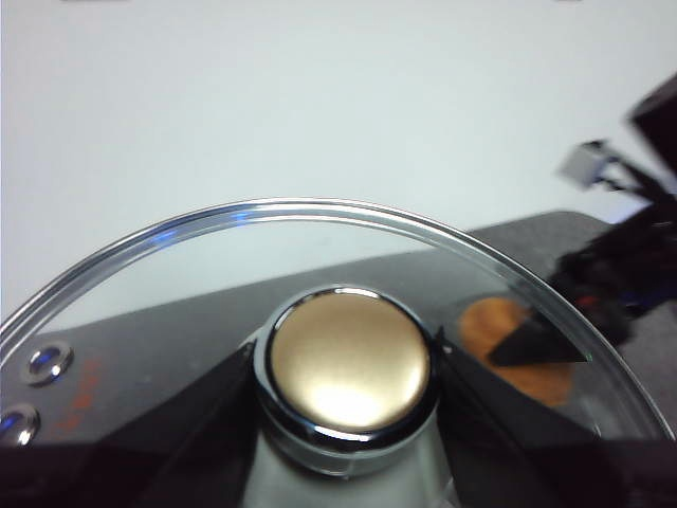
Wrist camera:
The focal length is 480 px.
pixel (x=478, y=428) z distance from camera	9 cm
depth reading for pixel (x=423, y=109)	84 cm
depth diff pixel (x=437, y=179) - pixel (x=178, y=132)	24 cm
larger camera distance pixel (x=415, y=321) or pixel (x=495, y=228)	pixel (x=495, y=228)
